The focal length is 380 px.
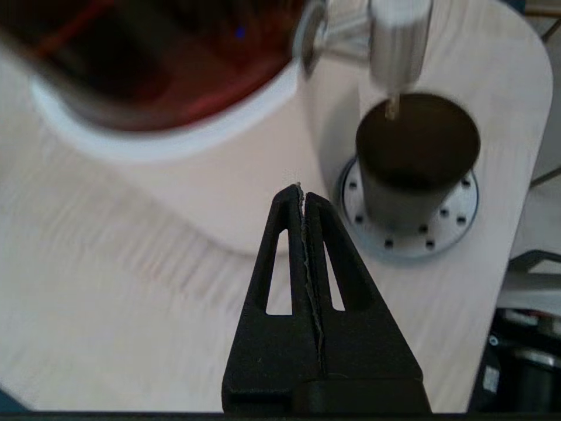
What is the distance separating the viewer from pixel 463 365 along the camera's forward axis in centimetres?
34.0

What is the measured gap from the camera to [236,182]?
24.1 centimetres

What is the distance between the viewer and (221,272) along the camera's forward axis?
416 mm

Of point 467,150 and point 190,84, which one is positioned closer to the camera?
point 190,84

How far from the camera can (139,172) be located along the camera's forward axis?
0.710ft

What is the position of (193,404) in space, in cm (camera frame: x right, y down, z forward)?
(-8.8, 19.6, 37.5)

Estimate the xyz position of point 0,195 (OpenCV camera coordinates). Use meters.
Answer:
(-0.409, -0.022, 0.531)

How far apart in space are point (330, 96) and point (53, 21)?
0.169 m

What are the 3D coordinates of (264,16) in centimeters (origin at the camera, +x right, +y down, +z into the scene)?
(-0.8, -9.1, 17.8)

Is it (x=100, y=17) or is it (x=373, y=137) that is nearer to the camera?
(x=100, y=17)

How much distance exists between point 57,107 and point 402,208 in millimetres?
233

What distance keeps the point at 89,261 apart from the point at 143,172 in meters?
0.303

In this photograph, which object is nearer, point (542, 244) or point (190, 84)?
point (190, 84)

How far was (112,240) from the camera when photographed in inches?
18.19

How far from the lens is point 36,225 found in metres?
0.498

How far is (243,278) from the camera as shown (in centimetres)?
40.9

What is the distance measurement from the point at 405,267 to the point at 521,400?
0.620 m

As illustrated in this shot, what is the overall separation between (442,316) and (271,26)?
299 mm

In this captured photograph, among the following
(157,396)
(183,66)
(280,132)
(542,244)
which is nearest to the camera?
(183,66)

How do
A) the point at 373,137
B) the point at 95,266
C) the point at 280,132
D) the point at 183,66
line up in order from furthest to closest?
the point at 95,266 → the point at 373,137 → the point at 280,132 → the point at 183,66

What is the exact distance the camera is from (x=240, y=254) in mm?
418

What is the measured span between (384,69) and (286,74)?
48 millimetres

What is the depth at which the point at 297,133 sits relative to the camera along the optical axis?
0.738 feet
